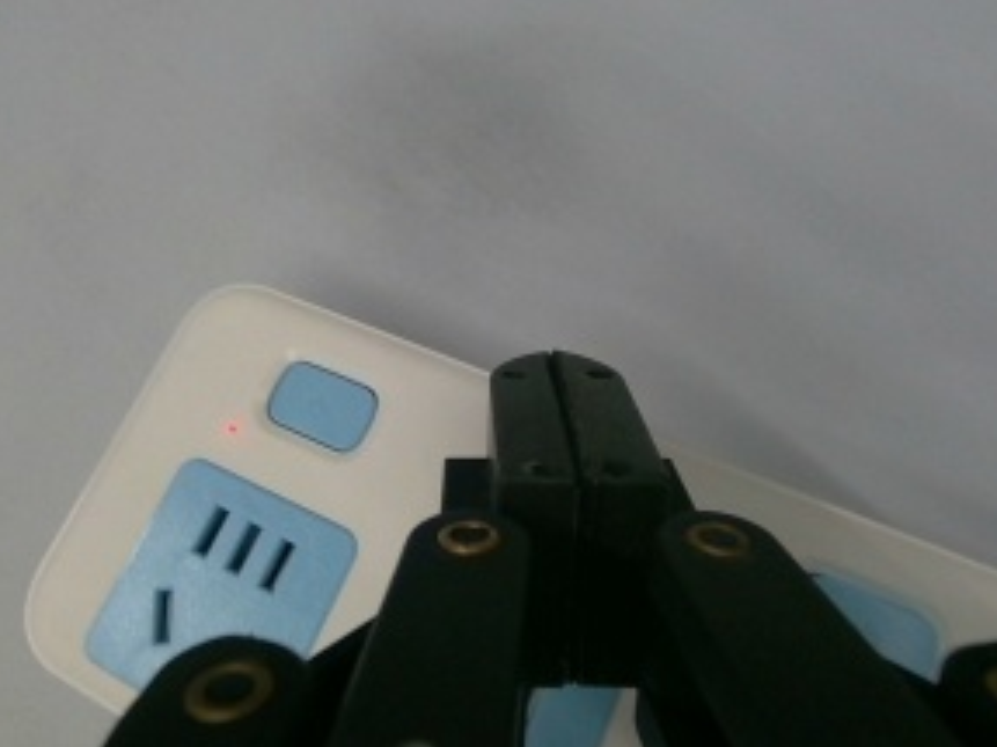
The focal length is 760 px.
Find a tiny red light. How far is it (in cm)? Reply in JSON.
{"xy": [231, 429], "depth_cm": 12.3}
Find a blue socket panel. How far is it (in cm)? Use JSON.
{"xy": [224, 585], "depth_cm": 11.5}
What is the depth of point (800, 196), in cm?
15.0
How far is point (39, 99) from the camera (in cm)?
19.9
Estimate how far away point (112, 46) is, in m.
0.200
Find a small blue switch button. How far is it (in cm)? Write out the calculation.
Pixel: (321, 408)
Edge pixels: (308, 440), (337, 373)
Size in the image = sqrt((337 - 308)**2 + (440 - 373)**2) = 73 px
True size ~ 1.2 cm
Depth = focal length * true size / size in the image = 760 * 1.2 / 73 = 12.5 cm
